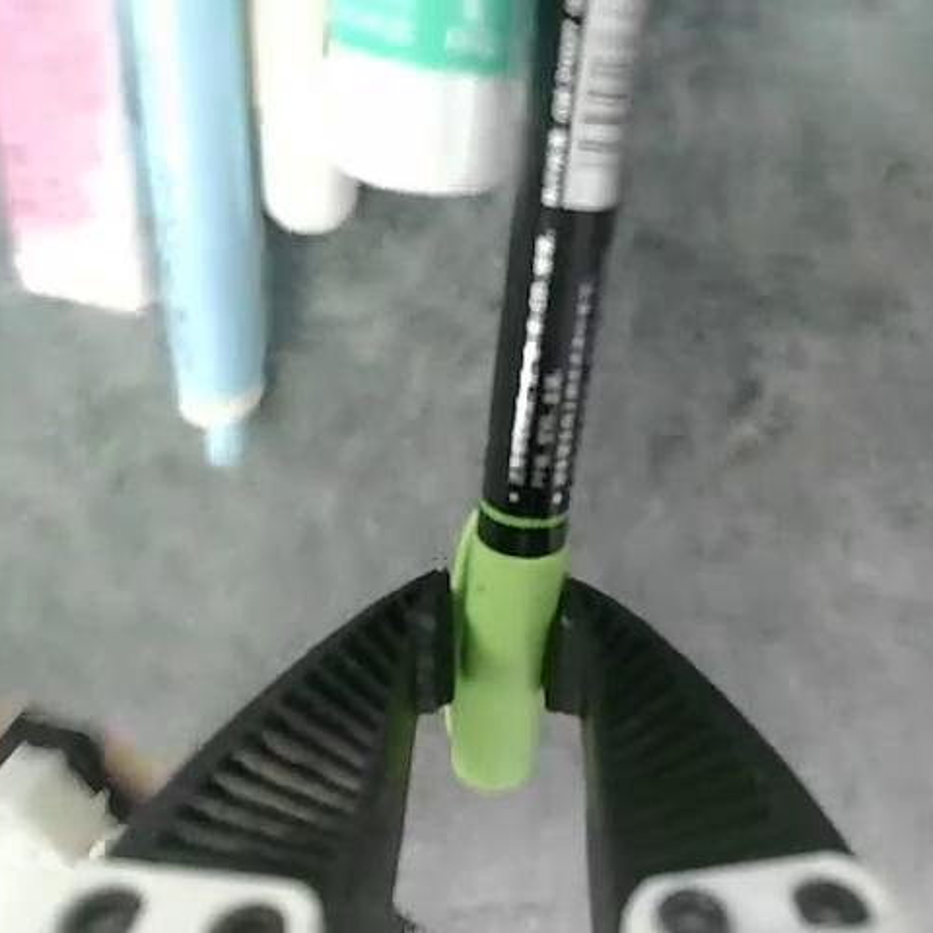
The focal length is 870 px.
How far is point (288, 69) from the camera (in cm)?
9.3
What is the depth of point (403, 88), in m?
0.088
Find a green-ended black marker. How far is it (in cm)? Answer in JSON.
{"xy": [512, 549], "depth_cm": 11.2}
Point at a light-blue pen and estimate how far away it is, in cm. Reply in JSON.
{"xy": [193, 76], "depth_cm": 9.3}
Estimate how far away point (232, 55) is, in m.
0.092
